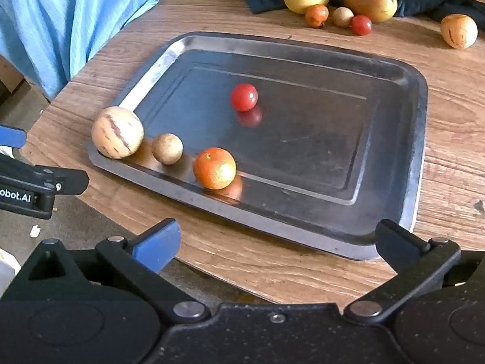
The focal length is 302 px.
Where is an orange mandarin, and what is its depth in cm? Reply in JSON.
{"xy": [214, 168], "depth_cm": 21.2}
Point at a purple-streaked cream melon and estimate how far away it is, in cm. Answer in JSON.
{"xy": [117, 138], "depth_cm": 23.2}
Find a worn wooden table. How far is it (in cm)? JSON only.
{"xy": [475, 129], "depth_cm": 23.0}
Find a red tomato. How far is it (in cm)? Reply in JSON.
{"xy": [244, 97], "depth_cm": 26.4}
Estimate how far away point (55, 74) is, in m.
0.381
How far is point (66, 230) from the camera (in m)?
0.970
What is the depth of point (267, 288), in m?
0.181
